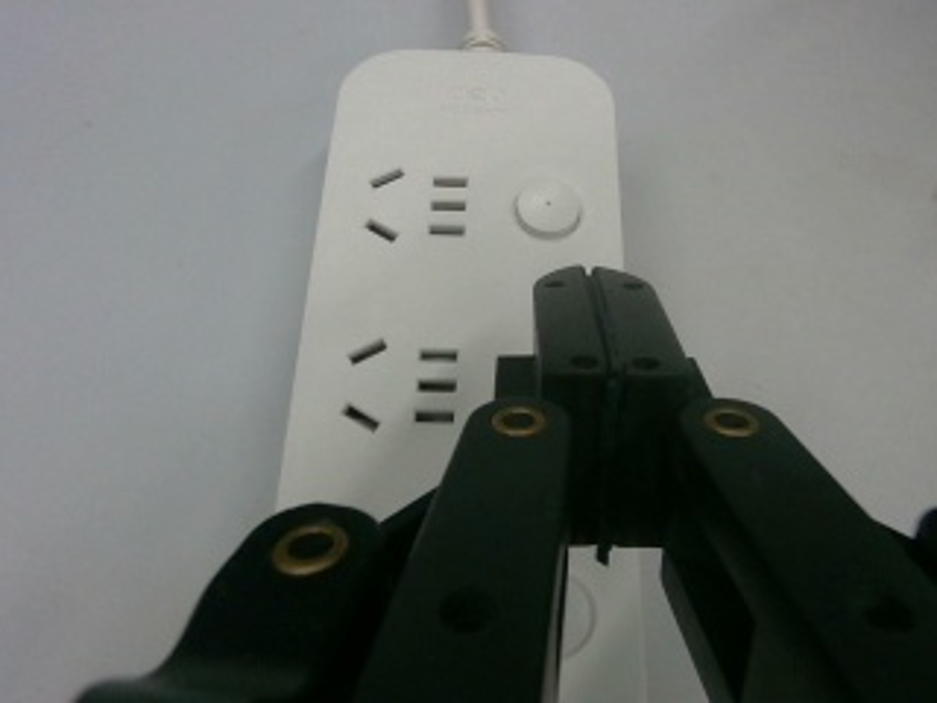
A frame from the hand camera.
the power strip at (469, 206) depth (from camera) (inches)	5.6
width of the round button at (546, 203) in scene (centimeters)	1.4
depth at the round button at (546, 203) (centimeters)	14.3
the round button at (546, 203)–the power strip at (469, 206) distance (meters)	0.017
